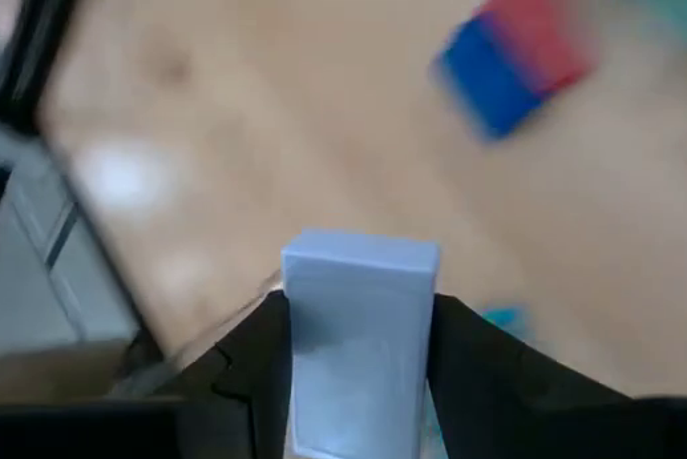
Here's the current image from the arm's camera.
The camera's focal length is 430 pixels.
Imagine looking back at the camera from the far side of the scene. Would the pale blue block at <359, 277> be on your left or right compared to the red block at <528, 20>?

Right

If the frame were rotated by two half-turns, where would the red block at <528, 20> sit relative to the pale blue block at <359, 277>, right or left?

Right

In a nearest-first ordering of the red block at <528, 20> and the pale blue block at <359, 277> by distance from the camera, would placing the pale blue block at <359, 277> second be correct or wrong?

Wrong

